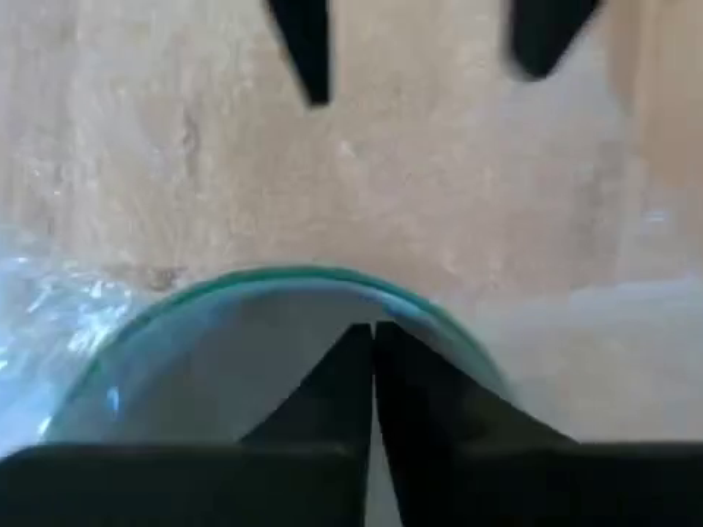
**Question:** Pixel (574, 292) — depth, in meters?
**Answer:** ~0.194 m.

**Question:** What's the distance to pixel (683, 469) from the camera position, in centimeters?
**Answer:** ~3.6 cm.

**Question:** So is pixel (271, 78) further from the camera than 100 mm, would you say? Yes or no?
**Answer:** Yes.

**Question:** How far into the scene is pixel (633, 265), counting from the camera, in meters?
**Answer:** ~0.198 m.

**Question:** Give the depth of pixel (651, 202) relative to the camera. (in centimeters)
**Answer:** ~19.7 cm.

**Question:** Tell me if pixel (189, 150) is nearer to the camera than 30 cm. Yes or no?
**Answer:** Yes.

